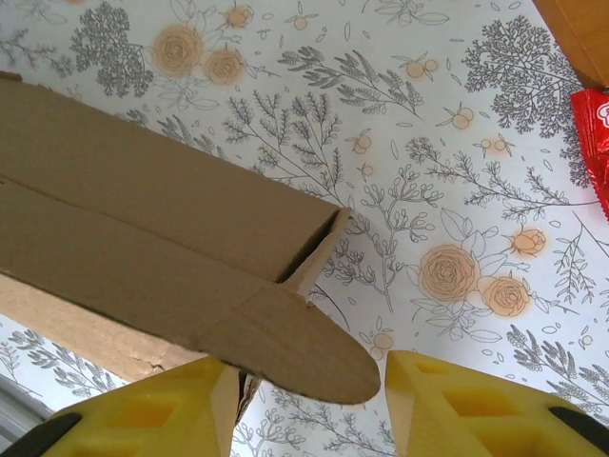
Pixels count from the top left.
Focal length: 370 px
Q1. Splitting the image down the middle, would the right piece hold more or less of the box at column 578, row 24 than the left piece?
A) more B) less
A1. A)

Q2. With the camera's leftward direction counted as positive, is the sideways correction the gripper needs to line up with the red packet at column 591, row 104 positive or negative?
A) negative B) positive
A2. A)

Q3. To hold on to the box at column 578, row 24 for as long as possible while panning, which way should the camera go, left or right?
A) left B) right
A3. B)

